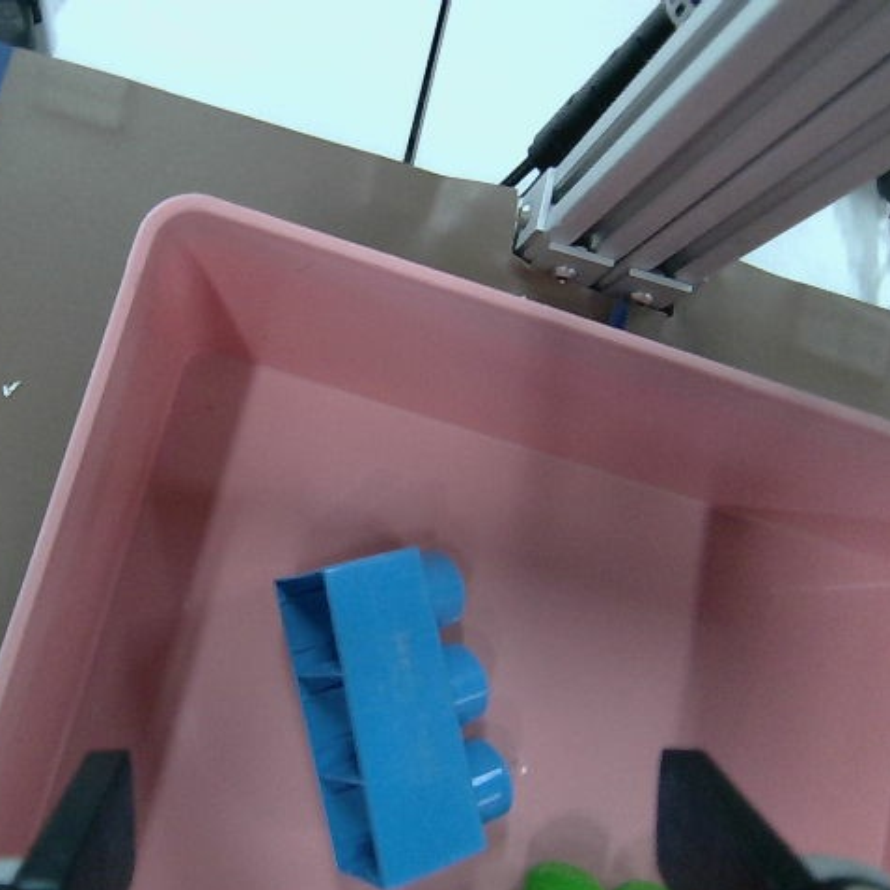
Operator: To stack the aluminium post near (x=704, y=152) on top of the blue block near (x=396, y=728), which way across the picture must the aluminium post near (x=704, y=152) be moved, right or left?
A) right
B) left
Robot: B
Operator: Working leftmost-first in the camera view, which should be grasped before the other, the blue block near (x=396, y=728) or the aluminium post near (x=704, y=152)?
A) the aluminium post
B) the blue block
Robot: B
